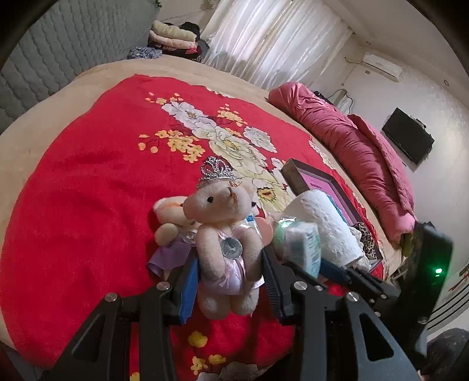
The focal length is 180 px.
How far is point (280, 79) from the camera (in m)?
2.467
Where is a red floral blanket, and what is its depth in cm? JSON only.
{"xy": [88, 205], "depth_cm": 14.5}
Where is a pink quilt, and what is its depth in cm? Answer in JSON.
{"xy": [352, 138], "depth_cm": 82.6}
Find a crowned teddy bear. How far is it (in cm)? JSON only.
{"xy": [224, 243], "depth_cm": 11.8}
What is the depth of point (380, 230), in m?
0.568
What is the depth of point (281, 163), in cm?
44.1
